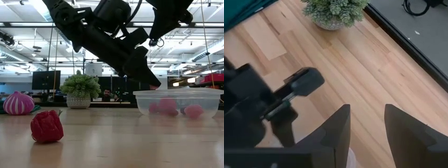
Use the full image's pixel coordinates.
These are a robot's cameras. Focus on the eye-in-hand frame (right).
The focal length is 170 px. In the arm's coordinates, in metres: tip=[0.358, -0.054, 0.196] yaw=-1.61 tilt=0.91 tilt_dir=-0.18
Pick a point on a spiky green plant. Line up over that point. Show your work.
Spiky green plant: pixel (334, 3)
Spot straight below the gripper: (337, 154)
Offset right in the picture ≈ -0.031 m
Offset up in the picture ≈ 0.249 m
Picture right, in the arm's axes = (cos(yaw), sin(yaw)) = (cos(-1.61), sin(-1.61)) = (-0.039, -0.999)
Picture up, in the arm's axes = (-sin(yaw), cos(yaw)) = (0.999, -0.039)
Move = offset right × picture right + offset up × picture up = -0.031 × (-0.039, -0.999) + 0.249 × (0.999, -0.039) = (0.250, 0.021) m
Target = tip + move = (0.358, -0.054) + (0.250, 0.021) = (0.608, -0.033) m
Length of the move = √(0.250² + 0.021²) = 0.251 m
Lined up already (within 0.02 m)? 0.251 ≥ 0.02, so no
